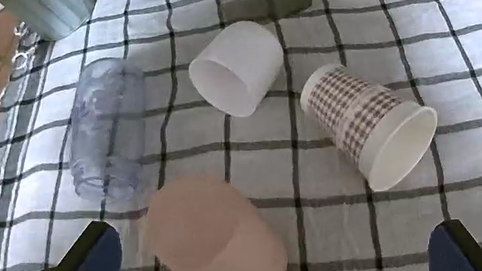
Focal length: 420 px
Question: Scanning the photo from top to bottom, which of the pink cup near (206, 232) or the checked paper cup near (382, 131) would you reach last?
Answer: the pink cup

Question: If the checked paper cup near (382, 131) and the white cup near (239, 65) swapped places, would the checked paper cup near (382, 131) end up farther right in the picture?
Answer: no

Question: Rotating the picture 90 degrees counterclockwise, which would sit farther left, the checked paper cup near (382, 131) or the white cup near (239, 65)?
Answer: the white cup

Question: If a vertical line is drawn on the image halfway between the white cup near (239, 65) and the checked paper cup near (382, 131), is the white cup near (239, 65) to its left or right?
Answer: left

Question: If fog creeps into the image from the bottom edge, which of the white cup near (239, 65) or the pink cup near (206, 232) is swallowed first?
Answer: the pink cup

